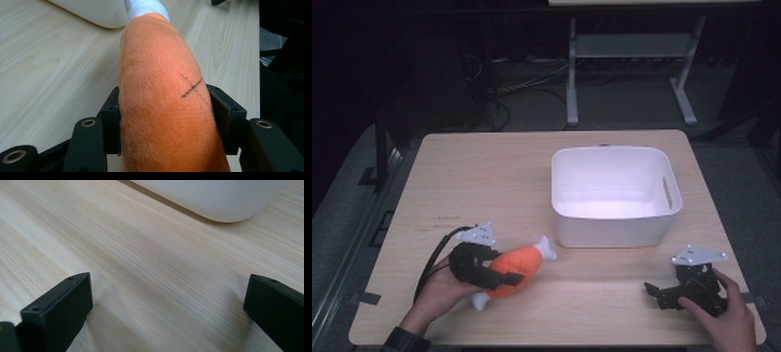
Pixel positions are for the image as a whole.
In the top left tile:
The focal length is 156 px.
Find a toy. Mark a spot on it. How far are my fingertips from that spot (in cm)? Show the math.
Where the fingertips would meet: at (165, 96), depth ≈ 11.4 cm
Toy: at (161, 107), depth ≈ 6.8 cm
Forward = object depth - fingertip depth = 6.8 - 11.4 = -4.6 cm
Right of the fingertips ≈ -0.5 cm
Down from the fingertips ≈ 0.2 cm
Straight-line distance = √(forward² + right² + down²) = √((-4.6)² + (-0.5)² + 0.2²) = 4.6 cm
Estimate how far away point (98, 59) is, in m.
0.173
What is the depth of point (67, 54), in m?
0.166
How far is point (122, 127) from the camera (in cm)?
7.3
